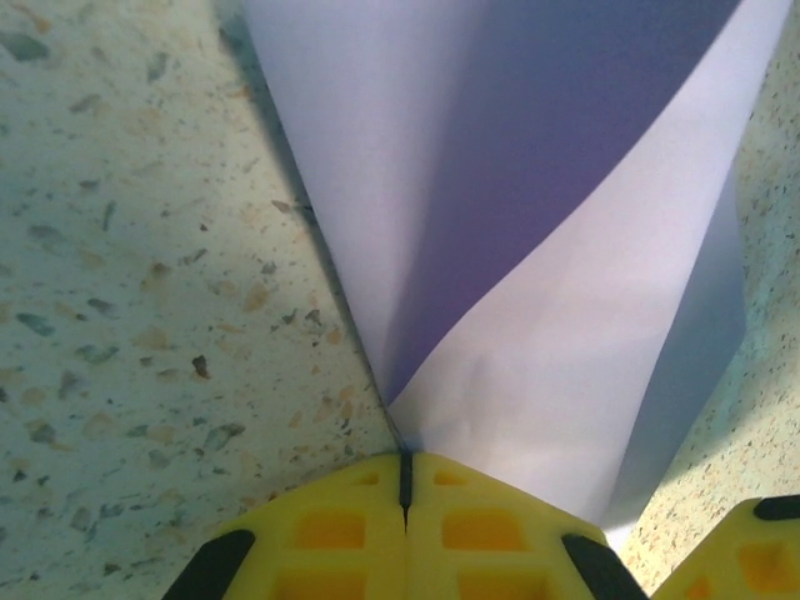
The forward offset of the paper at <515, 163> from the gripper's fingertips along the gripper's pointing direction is 0.8 inches.
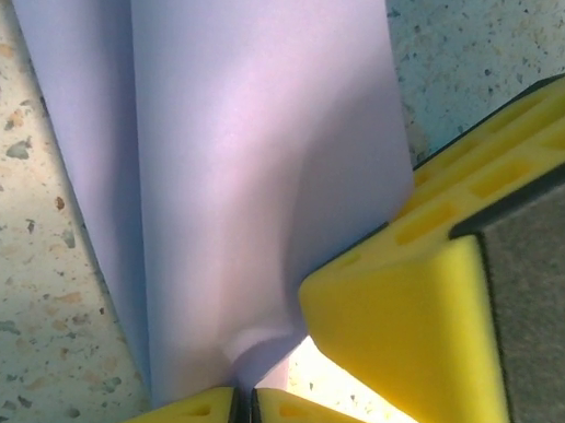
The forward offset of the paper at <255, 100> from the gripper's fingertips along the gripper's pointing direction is 0.5 inches.
